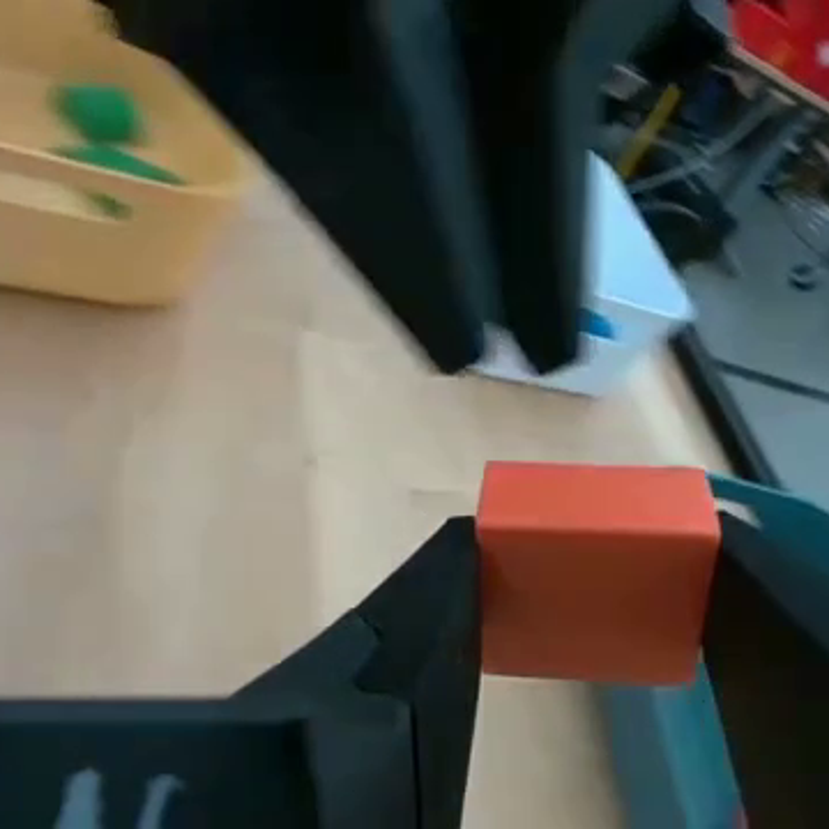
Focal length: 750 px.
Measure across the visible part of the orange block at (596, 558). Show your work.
True size ≈ 2.9 cm
Opposite edges: (593, 679), (600, 465)
Size in the image = √((600 - 593)² + (679 - 465)²) = 214 px
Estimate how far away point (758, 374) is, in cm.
266.1
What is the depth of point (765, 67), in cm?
247.3
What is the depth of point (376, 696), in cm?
5.8
